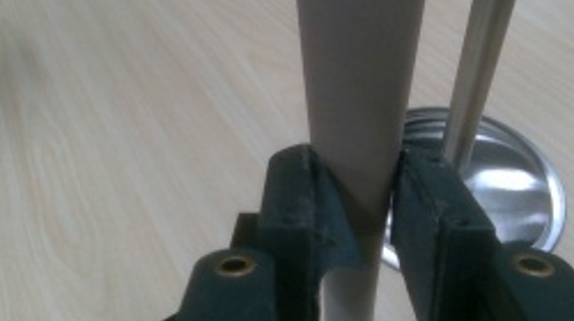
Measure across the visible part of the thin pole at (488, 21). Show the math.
Actual span ≈ 1.8 cm
Edge pixels: (469, 16), (506, 26)
Span in pixels = √((506 - 469)² + (26 - 16)²) = 38 px
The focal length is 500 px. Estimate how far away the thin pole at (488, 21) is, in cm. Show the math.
Depth = focal length × actual span / span in pixels = 500 × 1.8 / 38 = 23.7 cm
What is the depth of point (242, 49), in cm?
43.6
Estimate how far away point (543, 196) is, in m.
0.317
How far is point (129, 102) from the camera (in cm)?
39.6
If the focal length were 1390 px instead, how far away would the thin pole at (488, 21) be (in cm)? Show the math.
Depth = focal length × actual span / span in pixels = 1390 × 1.8 / 38 = 65.8 cm
